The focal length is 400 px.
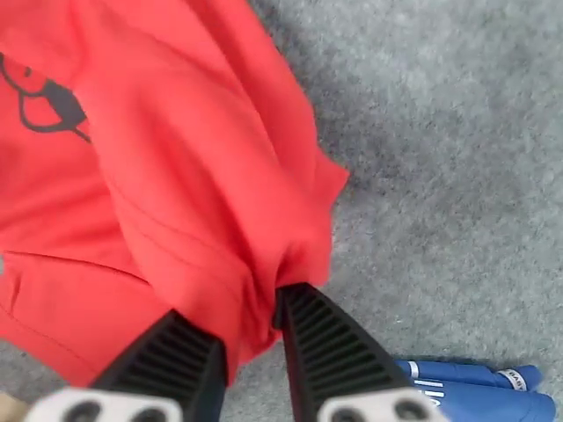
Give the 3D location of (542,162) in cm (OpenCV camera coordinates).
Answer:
(15.9, -3.1, 25.0)

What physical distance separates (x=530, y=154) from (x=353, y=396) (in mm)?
228

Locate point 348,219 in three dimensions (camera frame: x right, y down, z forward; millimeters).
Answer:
(36, 5, 243)

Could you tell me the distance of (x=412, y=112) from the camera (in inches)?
9.04

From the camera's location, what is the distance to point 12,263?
0.197m

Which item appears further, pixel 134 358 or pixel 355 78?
pixel 355 78

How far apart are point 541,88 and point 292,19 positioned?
0.502 ft

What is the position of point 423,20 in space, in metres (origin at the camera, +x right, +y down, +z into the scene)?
(0.072, -0.103, 0.215)

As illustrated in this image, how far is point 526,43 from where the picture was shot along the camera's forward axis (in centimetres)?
22.7

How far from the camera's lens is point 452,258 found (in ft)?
0.862

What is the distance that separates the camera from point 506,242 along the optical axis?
0.868 ft

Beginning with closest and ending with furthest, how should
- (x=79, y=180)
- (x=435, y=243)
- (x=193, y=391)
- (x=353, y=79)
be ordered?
1. (x=193, y=391)
2. (x=79, y=180)
3. (x=353, y=79)
4. (x=435, y=243)

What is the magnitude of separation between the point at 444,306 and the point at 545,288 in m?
0.075

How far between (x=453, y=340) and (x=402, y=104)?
0.560 feet

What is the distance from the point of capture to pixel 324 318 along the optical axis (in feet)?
0.354

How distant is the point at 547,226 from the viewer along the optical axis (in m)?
0.265

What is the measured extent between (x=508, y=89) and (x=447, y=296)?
0.137 m

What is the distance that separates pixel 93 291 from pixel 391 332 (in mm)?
188

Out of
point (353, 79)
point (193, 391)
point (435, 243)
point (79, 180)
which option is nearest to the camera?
point (193, 391)

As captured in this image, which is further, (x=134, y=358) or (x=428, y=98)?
(x=428, y=98)

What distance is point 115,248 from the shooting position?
19.9 cm

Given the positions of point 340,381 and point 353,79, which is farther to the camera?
point 353,79

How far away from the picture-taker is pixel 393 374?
85 mm
